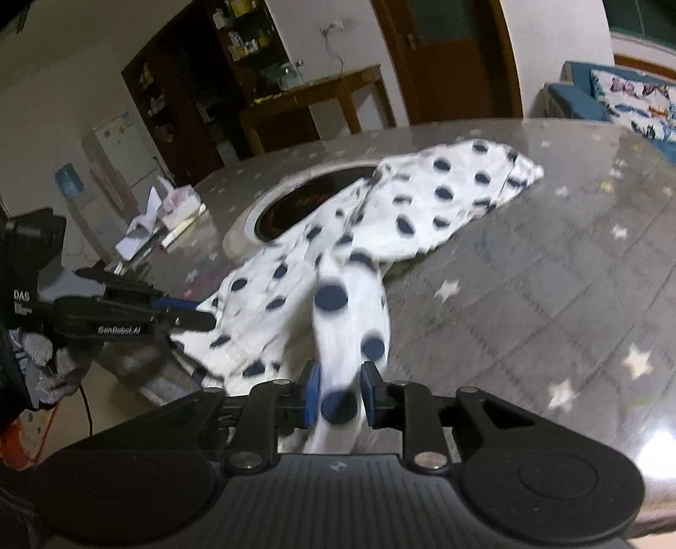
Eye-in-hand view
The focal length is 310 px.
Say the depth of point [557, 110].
116.7 centimetres

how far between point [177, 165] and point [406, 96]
293.2 centimetres

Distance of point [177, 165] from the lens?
337.2 centimetres

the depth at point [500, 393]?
15.9 centimetres

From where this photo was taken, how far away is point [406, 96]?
194.9 centimetres

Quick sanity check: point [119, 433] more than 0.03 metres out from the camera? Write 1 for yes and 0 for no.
1

